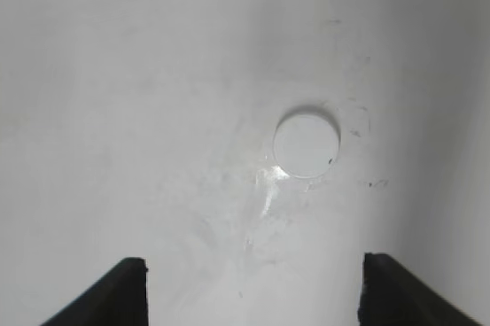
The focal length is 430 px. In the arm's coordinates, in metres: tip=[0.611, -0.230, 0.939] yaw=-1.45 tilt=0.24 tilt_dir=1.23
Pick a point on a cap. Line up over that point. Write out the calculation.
Cap: at (307, 146)
Going straight down, the gripper lands at: (302, 164)
Offset right in the image ≈ 0.001 m
Offset up in the image ≈ 0.011 m
Image right, in the arm's axes = (cos(yaw), sin(yaw)) = (cos(-1.45), sin(-1.45)) = (0.121, -0.993)
Image up, in the arm's axes = (-sin(yaw), cos(yaw)) = (0.993, 0.121)
Move = offset right · image right + offset up · image up = 0.001 · (0.121, -0.993) + 0.011 · (0.993, 0.121) = (0.011, 0.000) m
New position = tip + move = (0.611, -0.230) + (0.011, 0.000) = (0.622, -0.230) m
Distance to move = √(0.011² + 0.000²) = 0.011 m
Already lined up (within 0.02 m)? 0.011 < 0.02, so yes
